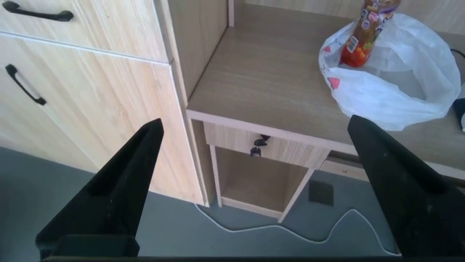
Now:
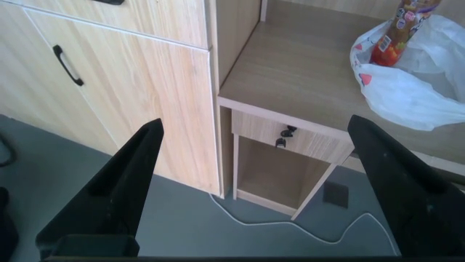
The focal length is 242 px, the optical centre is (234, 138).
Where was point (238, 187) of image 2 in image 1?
[222, 195]
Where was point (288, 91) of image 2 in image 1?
[259, 98]
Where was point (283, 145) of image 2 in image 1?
[258, 153]
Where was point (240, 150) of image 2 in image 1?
[218, 160]
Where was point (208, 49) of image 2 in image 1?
[168, 62]
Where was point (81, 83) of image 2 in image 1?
[43, 102]
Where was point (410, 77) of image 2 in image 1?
[377, 79]
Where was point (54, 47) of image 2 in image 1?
[7, 67]
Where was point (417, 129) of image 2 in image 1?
[388, 129]
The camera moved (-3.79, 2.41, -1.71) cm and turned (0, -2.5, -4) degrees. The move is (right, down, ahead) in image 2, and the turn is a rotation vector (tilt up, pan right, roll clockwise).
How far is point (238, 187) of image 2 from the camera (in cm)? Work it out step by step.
Same point in image 1: (222, 195)
Lens distortion: small
Without the rotation = (222, 195) rotated by (0, 2.5, 4) degrees = (229, 194)
Shift in x = 229 − 238 = -9 px, too small to triangulate
Estimated depth ≈ 100.3 cm
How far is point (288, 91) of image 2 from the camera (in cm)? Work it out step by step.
Same point in image 1: (259, 98)
Lens distortion: small
Without the rotation = (259, 98) rotated by (0, 2.5, 4) degrees = (272, 100)
Shift in x = 272 − 288 = -16 px
Pixels from centre = 272 − 234 = 38 px
Depth = (focal length × move right − pixels from centre × move ahead) ÷ shift = (242 × (-3.79) − 38 × (-1.71)) ÷ (-16) = (-917.18 − (-64.98)) ÷ (-16) = -852.2 ÷ (-16) = 53.3 cm
